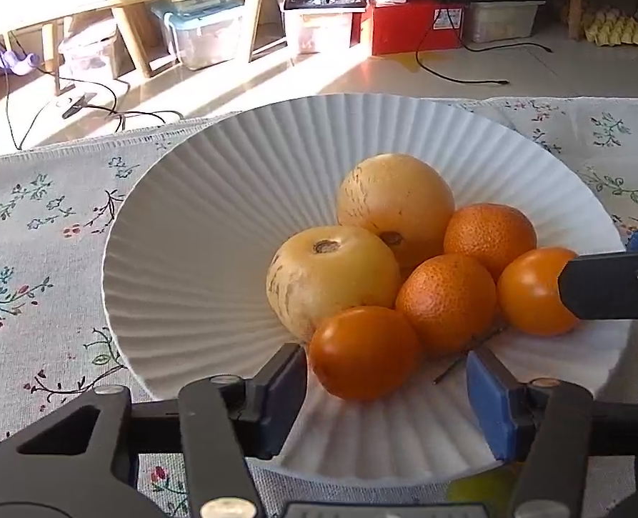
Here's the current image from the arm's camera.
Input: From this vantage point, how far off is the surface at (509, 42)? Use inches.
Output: Roughly 47.1 in
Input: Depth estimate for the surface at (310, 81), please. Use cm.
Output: Roughly 104.9 cm
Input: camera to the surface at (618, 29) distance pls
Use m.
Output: Roughly 1.230 m
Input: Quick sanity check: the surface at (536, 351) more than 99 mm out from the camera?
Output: Yes
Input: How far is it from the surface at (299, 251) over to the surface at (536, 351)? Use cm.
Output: Roughly 9.3 cm
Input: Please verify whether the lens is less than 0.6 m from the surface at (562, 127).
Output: Yes
